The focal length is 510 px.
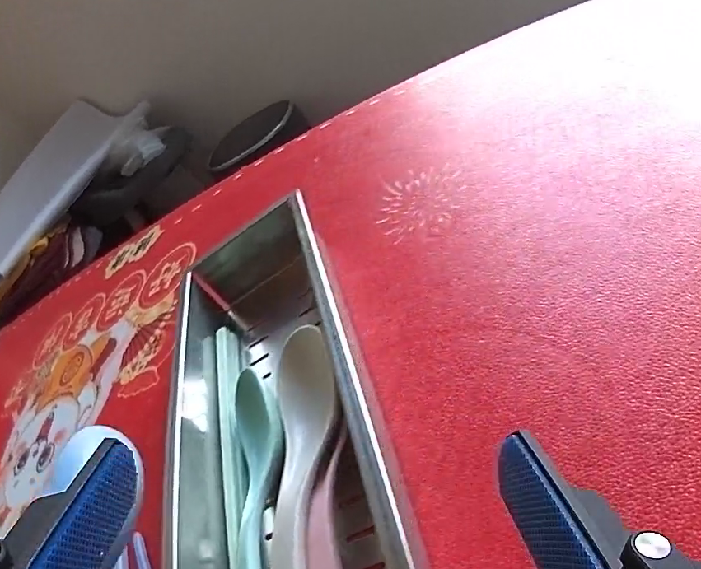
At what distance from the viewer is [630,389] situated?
15.9 centimetres

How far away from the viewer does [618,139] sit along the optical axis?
0.247 metres

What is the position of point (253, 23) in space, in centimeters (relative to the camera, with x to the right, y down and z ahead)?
(-21.5, -61.3, 106.4)

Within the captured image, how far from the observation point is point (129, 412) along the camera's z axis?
0.329 m

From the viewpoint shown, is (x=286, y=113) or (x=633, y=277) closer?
(x=633, y=277)

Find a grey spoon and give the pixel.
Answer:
(301, 424)

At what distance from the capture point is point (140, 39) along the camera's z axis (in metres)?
1.087

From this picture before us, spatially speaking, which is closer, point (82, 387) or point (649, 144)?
point (649, 144)

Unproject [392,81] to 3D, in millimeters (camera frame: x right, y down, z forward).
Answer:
(105, -482, 1145)

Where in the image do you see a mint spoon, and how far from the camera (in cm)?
(254, 424), 22.4 cm

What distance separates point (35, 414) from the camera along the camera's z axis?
0.430 meters

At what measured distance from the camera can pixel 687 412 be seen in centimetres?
14.1

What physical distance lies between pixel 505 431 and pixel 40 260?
0.968m

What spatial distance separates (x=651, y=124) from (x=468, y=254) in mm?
133

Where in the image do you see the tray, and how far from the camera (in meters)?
(403, 557), 0.123 meters

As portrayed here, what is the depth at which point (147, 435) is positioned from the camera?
0.298 m

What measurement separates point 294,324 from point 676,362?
0.204m

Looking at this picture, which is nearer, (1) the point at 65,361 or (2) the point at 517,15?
(1) the point at 65,361

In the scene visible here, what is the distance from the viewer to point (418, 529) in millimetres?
167

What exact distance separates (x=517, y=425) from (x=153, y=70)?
4.144ft
